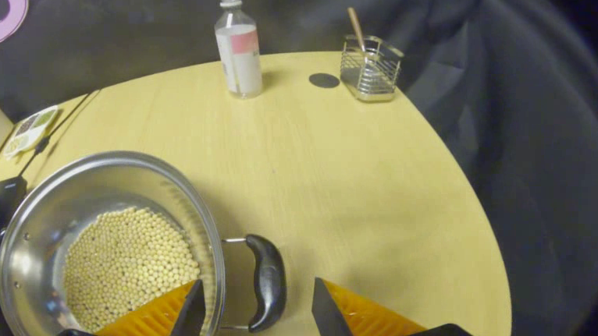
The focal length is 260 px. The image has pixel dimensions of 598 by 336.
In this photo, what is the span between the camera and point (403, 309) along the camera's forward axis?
20.0cm

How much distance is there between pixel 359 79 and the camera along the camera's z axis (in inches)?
15.03

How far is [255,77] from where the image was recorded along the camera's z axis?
1.246 feet

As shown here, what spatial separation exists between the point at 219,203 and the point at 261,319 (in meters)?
0.161

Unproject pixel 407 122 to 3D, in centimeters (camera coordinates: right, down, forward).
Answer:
(18.2, -8.7, 38.4)

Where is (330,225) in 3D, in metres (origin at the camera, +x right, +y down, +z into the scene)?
(0.035, 0.068, 0.258)

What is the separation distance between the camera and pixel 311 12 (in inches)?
17.56

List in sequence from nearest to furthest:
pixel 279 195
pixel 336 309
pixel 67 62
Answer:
1. pixel 336 309
2. pixel 279 195
3. pixel 67 62

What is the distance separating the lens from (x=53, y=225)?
0.603ft

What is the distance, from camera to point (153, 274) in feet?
0.671

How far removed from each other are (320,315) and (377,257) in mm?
134

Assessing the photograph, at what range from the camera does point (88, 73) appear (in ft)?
1.285

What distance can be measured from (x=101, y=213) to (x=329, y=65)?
0.514 m

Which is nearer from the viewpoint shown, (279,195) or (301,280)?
(301,280)

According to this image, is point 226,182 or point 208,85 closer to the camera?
point 226,182

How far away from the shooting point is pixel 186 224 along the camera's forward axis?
220mm

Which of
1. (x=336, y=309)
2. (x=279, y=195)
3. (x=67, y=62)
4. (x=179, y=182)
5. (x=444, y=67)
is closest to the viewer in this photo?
(x=336, y=309)

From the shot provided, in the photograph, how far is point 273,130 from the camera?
1.144 feet

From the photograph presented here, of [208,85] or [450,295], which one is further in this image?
[208,85]

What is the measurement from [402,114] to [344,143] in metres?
0.143

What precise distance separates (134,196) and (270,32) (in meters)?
0.461

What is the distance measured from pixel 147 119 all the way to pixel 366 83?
0.369 metres

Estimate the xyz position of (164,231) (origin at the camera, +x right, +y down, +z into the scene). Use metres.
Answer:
(-0.145, 0.079, 0.236)
